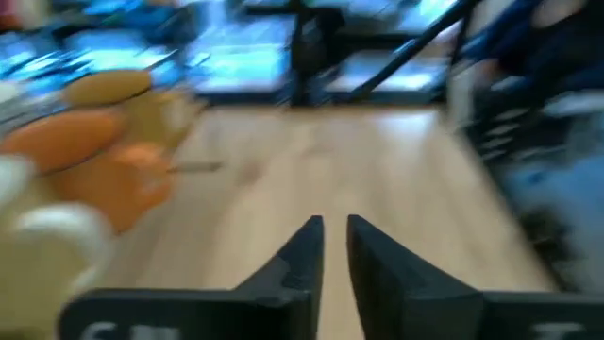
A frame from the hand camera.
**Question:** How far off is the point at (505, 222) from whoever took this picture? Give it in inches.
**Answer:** about 18.5 inches

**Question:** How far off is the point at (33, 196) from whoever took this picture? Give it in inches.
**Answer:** about 7.6 inches

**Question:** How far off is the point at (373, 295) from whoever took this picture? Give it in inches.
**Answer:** about 3.0 inches

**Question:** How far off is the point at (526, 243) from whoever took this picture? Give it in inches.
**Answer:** about 17.3 inches

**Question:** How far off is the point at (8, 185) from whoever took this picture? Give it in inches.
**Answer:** about 7.6 inches

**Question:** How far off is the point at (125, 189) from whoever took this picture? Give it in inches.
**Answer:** about 11.4 inches

